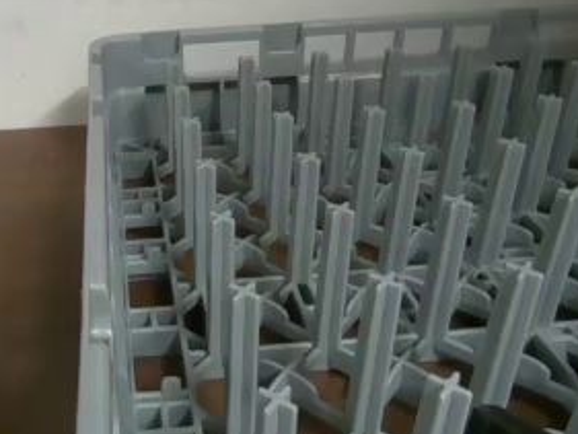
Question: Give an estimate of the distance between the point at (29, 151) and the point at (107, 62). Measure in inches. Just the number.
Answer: 5.0

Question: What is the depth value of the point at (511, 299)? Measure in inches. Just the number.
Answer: 11.2

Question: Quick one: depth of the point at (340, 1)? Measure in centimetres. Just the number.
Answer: 60.3

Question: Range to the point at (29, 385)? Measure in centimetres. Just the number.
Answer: 32.2

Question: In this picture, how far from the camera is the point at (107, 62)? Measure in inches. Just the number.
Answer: 18.9

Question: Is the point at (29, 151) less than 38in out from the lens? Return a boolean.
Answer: True

